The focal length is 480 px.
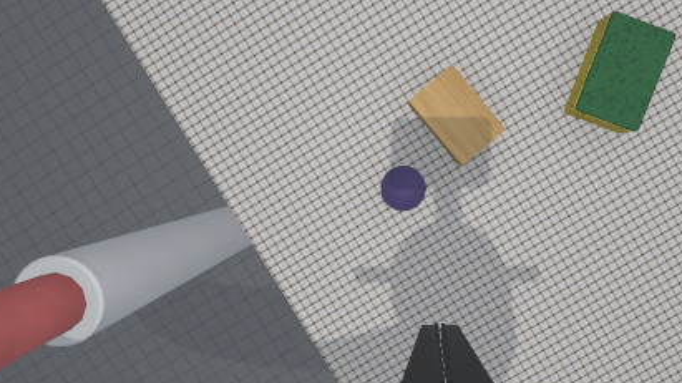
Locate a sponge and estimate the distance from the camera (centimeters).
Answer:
(619, 73), 39.5 centimeters

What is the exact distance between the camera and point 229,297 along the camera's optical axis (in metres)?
1.15

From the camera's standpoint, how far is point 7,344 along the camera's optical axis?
39.5cm

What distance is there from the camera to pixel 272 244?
486 millimetres

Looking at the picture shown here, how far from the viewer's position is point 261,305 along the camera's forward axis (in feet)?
3.75

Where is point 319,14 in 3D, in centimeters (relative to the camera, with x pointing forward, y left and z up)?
(46.4, 1.8, 17.0)

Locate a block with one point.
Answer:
(455, 115)

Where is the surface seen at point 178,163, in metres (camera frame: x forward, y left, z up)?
(1.143, 0.361, 0.064)

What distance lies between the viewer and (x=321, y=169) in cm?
47.5

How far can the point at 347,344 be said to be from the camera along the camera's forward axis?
0.48 metres

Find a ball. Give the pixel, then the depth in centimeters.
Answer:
[404,188], 42.2 centimeters

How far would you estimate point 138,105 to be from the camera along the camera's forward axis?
1145mm

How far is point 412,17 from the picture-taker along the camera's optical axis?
45.2 centimetres
